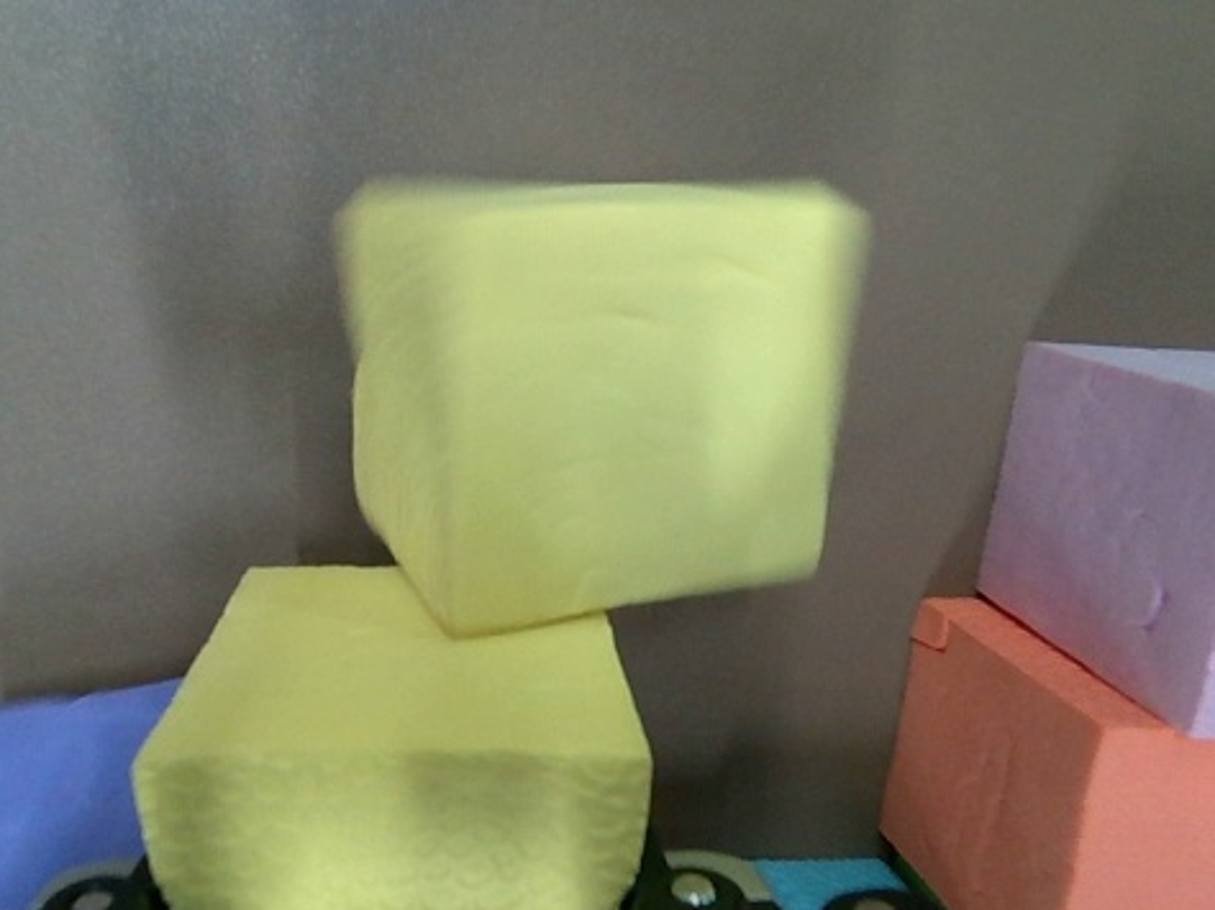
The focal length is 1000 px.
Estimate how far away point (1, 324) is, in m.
0.186
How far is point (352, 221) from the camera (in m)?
0.190
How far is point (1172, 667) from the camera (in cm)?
17.4
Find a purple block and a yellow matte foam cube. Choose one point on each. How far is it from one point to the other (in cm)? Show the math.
Purple block: at (1139, 544), depth: about 18.2 cm
Yellow matte foam cube: at (393, 813), depth: about 11.3 cm
Difference across the image: about 13.4 cm
Depth difference = 18.2 - 11.3 = 6.9 cm
Straight-line distance = sqrt(difference across the image^2 + depth difference^2) = sqrt(13.4^2 + 6.9^2) = 15.1 cm
